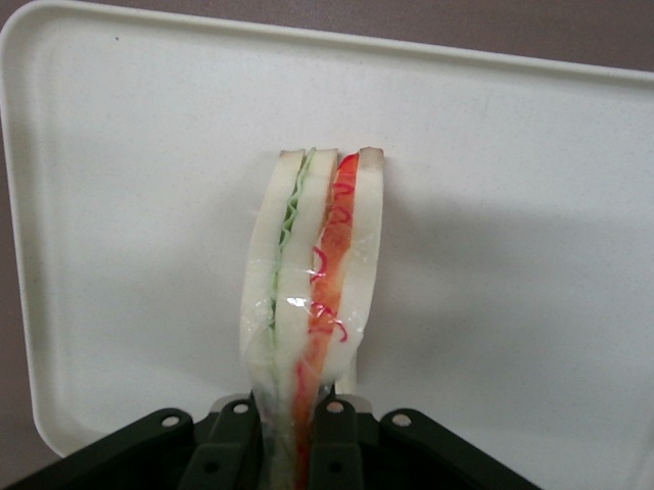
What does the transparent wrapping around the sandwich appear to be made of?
Clear plastic film
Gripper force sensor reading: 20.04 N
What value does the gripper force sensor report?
The gripper force sensor reports 20.04 N.
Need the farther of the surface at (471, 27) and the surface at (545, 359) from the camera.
surface at (545, 359)
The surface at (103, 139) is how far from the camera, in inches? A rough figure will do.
8
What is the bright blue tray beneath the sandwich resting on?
The tray is off-white rather than bright blue, and it rests on a brownish surface.
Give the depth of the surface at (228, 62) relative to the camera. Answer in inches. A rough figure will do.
7
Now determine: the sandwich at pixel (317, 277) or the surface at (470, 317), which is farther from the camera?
surface at (470, 317)
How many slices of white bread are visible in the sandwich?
Three slices
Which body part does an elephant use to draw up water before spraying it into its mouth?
An elephant uses its trunk to draw up water.
